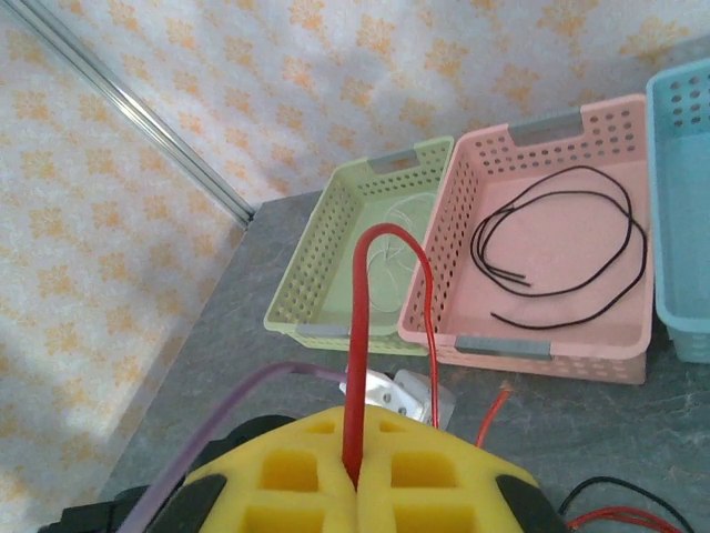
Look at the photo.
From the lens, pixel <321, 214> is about 65.1 centimetres away.
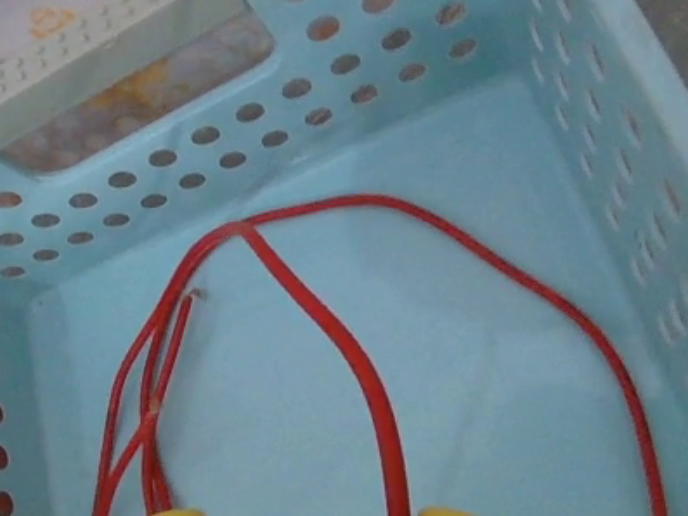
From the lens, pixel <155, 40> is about 15.8 centimetres away.
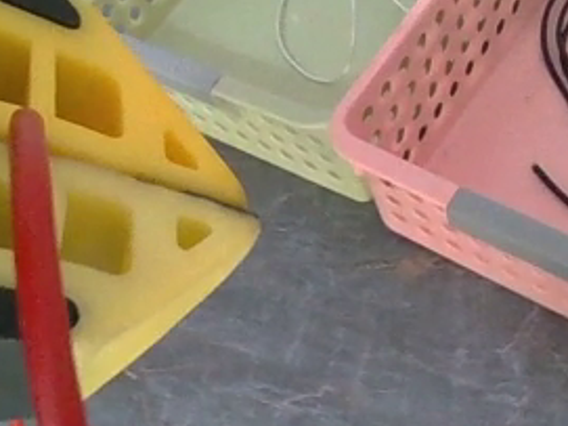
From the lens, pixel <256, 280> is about 41.2 centimetres away.
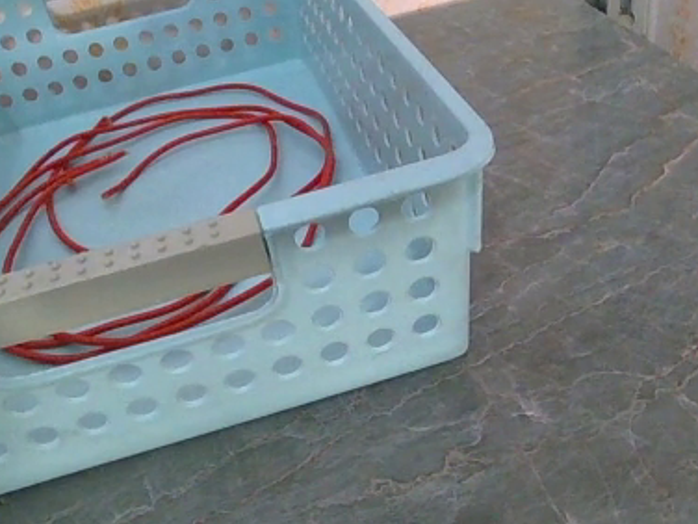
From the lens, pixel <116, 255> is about 17.1 centimetres away.
